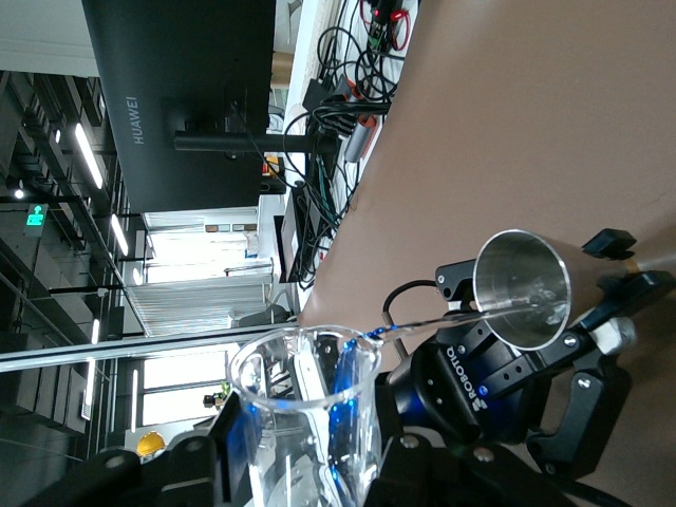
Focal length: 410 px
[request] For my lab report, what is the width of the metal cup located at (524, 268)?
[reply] Maybe 4.5 centimetres.
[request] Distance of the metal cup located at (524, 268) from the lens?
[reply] Around 17.0 centimetres.
